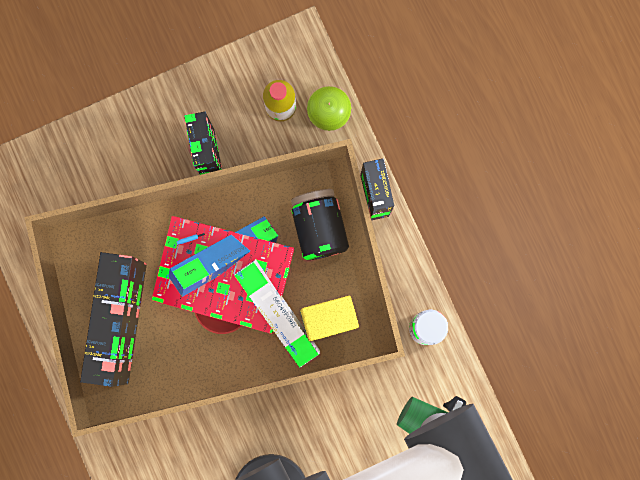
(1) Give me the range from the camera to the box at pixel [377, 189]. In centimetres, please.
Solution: 204
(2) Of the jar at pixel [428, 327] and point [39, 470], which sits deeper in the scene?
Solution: point [39, 470]
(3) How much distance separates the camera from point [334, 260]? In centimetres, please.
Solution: 220
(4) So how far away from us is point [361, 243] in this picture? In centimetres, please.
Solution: 220
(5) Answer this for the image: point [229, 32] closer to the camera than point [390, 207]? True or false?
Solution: False.
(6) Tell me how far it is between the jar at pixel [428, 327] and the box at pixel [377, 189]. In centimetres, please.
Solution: 26
